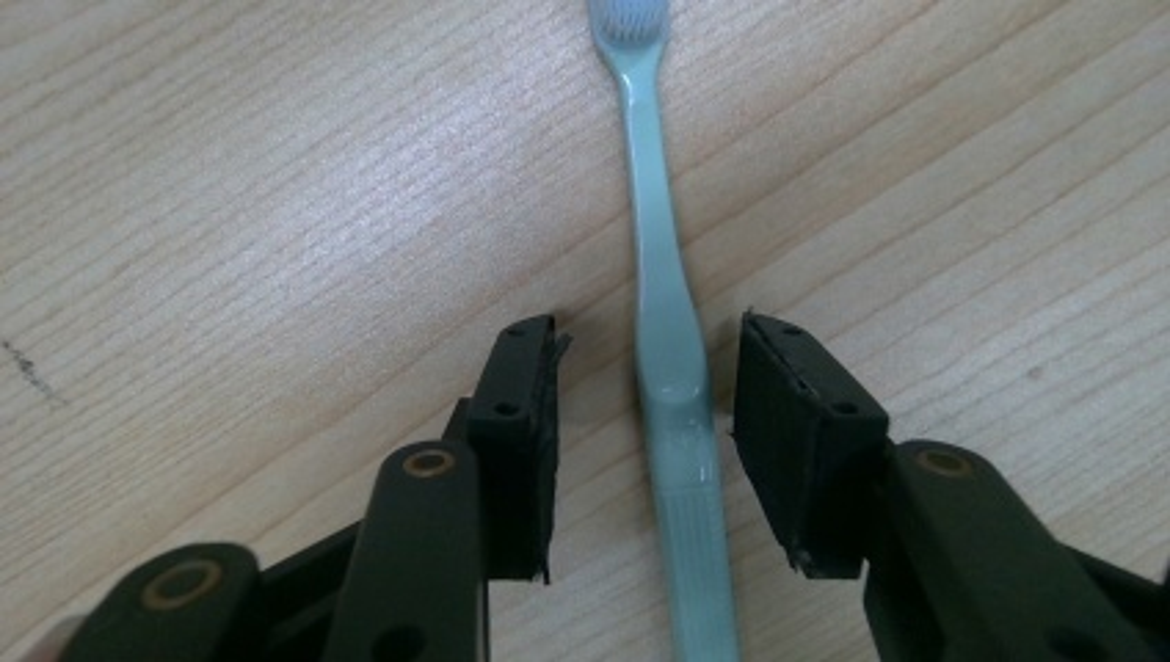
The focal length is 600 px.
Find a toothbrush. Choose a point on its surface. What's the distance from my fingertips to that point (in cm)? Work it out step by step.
Where the fingertips would meet: at (636, 371), depth ≈ 11.4 cm
Toothbrush: at (671, 373), depth ≈ 10.5 cm
Ahead = object depth - fingertip depth = 10.5 - 11.4 = -0.9 cm
Right of the fingertips ≈ 0.6 cm
Down from the fingertips ≈ 0.0 cm
Straight-line distance = √(ahead² + right² + down²) = √((-0.9)² + 0.6² + 0.0²) = 1.1 cm
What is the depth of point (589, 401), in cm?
11.4
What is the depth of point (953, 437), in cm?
11.3
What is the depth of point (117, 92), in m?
0.102
